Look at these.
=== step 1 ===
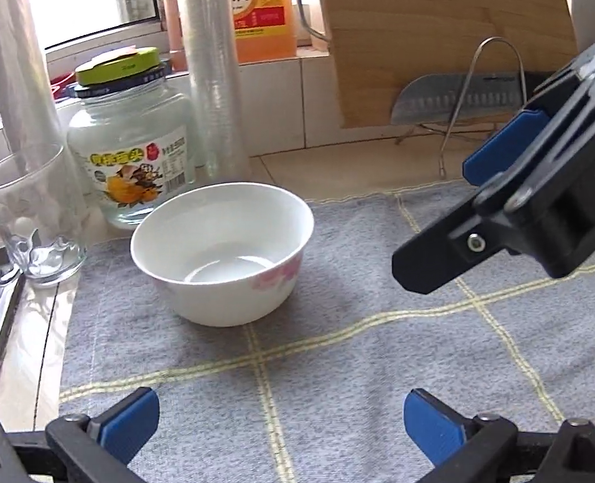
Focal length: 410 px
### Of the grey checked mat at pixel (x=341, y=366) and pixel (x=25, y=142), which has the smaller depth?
the grey checked mat at pixel (x=341, y=366)

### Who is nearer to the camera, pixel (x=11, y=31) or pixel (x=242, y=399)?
pixel (x=242, y=399)

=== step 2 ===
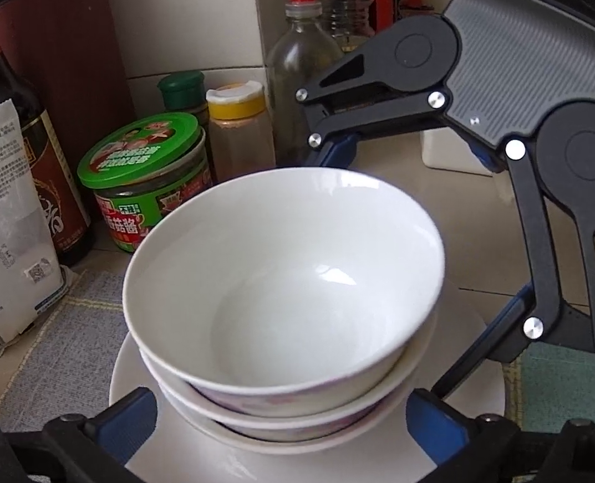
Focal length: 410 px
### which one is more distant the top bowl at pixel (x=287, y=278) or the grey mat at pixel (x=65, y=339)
the grey mat

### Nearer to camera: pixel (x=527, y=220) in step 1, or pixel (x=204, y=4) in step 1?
pixel (x=527, y=220) in step 1

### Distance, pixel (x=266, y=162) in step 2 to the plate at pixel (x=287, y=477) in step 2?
25.5 cm

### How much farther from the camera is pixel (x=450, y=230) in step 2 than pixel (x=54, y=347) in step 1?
8.5 cm

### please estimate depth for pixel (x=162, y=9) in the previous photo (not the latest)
44.4 cm

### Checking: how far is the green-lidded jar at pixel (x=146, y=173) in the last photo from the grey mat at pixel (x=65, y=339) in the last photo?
12.9 cm

